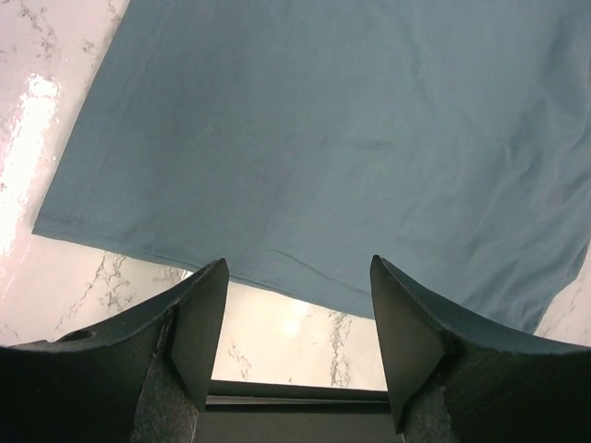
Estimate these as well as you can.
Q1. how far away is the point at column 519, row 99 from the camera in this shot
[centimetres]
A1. I'd estimate 38.8cm.

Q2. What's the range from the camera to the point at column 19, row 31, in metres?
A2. Estimated at 0.191m.

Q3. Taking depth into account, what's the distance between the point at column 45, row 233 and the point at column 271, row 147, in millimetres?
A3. About 159mm, straight-line.

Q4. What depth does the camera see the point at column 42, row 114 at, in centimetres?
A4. About 20.5cm.

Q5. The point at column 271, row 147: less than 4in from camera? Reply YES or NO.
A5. NO

